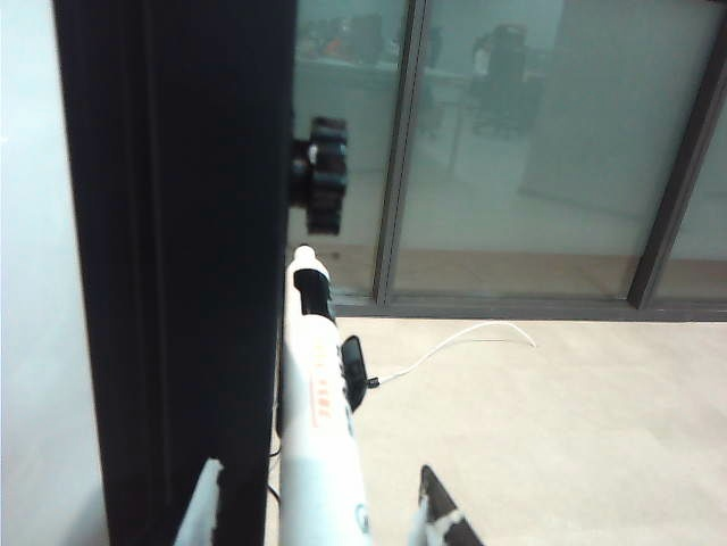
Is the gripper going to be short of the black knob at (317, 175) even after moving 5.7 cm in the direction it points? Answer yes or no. No
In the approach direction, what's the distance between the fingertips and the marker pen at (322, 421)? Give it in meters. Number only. 0.007
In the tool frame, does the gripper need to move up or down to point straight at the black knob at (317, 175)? up
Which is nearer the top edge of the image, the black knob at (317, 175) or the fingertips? The black knob at (317, 175)
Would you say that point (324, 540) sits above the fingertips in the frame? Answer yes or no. No
